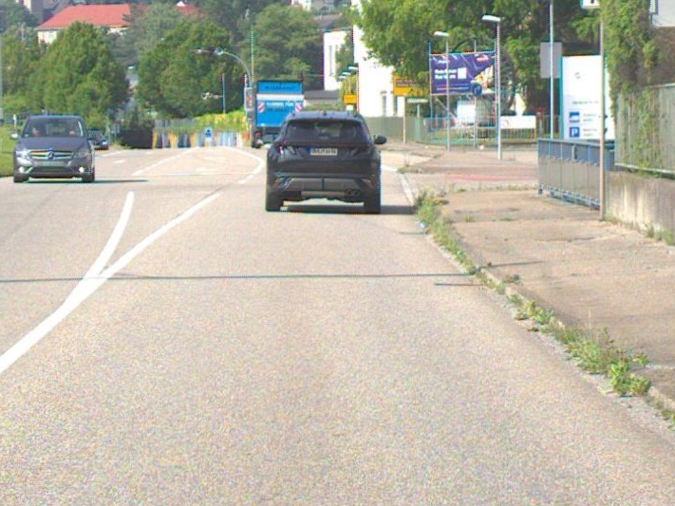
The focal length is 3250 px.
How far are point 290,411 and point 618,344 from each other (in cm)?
443

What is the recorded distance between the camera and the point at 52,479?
1405cm

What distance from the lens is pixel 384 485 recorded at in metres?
13.9

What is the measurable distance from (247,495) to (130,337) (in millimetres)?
9668

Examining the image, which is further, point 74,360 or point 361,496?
point 74,360

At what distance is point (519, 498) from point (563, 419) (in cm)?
369

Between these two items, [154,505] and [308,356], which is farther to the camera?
[308,356]

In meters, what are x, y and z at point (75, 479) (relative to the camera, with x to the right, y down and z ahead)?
(-1.13, 0.97, 14.05)

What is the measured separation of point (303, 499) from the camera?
13.3 m

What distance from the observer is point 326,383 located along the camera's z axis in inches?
756

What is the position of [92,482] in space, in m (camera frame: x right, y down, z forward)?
(-1.06, 0.98, 14.05)

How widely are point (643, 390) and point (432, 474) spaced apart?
14.1ft

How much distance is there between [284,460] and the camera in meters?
15.0

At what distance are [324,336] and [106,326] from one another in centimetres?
176

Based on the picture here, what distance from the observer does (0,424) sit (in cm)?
1638

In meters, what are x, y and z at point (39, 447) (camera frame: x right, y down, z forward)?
(-1.40, 0.91, 15.31)

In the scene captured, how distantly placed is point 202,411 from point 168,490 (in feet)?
12.1

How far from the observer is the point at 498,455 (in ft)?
49.9

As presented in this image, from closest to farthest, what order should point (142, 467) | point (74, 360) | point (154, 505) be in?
point (154, 505), point (142, 467), point (74, 360)

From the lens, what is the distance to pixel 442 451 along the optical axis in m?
15.3

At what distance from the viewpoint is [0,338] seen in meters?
22.9

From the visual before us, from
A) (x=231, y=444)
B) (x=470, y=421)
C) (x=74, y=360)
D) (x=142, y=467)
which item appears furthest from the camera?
(x=74, y=360)
